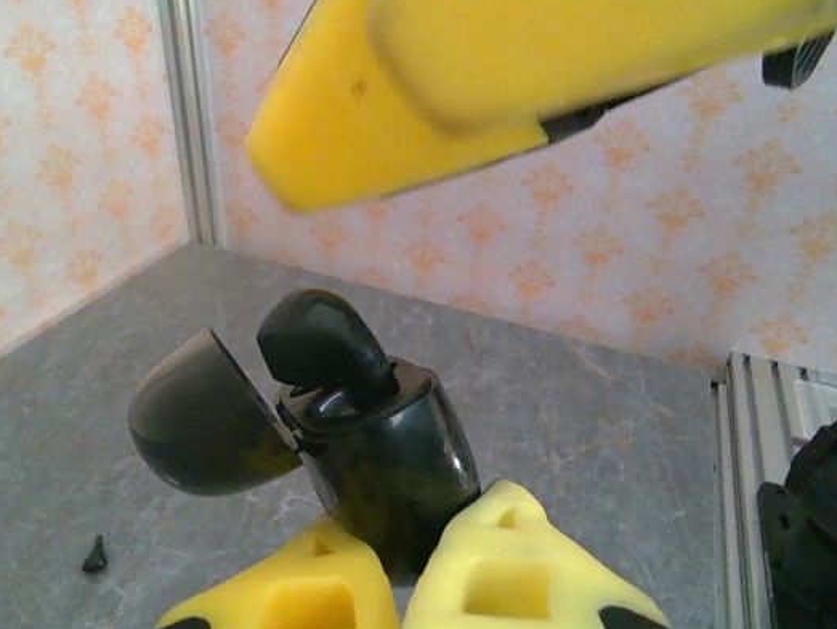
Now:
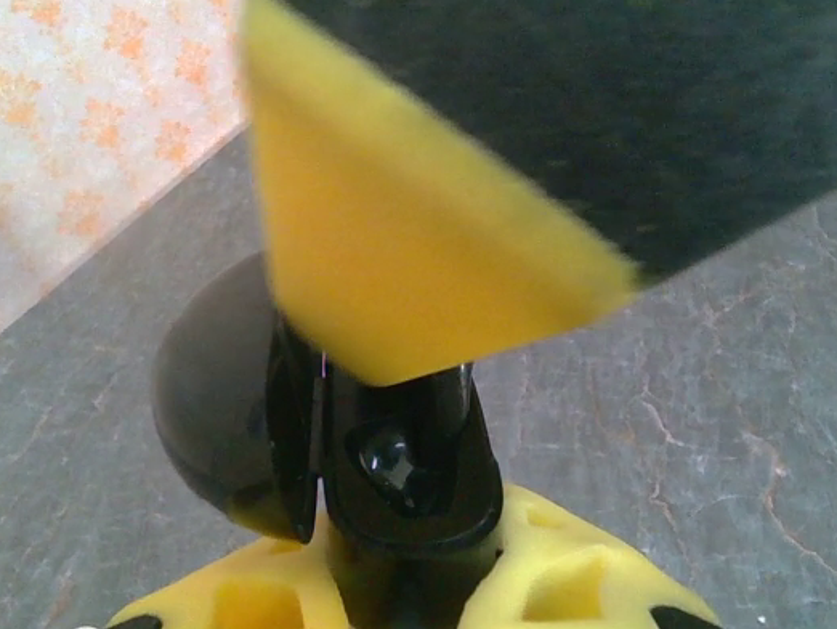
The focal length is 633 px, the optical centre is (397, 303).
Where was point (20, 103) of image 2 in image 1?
out of view
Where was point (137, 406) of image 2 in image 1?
[11, 523]
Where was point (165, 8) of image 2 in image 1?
[99, 150]
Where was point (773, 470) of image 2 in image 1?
hidden
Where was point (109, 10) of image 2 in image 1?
[47, 146]
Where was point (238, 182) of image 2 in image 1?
[143, 310]
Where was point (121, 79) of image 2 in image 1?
[45, 206]
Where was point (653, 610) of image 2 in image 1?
on the gripper
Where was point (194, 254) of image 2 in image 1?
[91, 375]
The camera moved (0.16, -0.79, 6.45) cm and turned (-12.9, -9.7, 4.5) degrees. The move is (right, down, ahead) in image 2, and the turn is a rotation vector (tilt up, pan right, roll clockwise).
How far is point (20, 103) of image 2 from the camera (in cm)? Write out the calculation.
Same point in image 1: out of view, so can't triangulate
Estimated depth ≈ 55.7 cm
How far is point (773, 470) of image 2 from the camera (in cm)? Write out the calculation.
Same point in image 1: hidden, so can't triangulate
Estimated depth ≈ 39.4 cm
